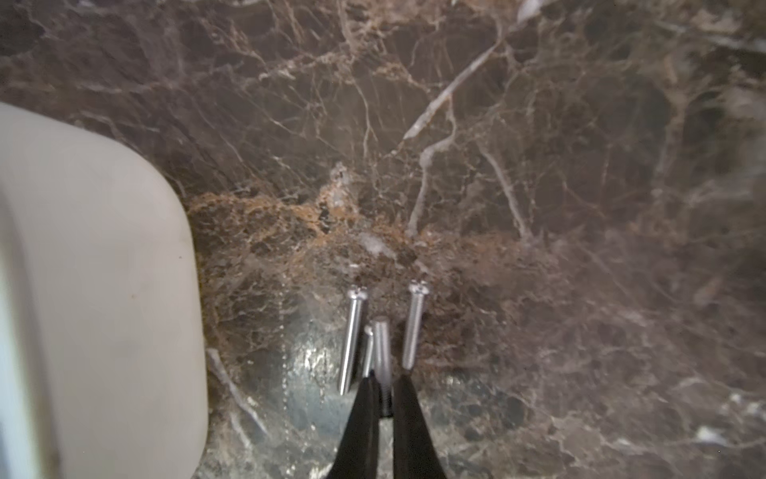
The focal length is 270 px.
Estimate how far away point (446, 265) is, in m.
0.107
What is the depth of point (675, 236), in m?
0.101
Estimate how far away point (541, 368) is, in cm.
10.9
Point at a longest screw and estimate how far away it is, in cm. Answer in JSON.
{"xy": [357, 293], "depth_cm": 10.6}
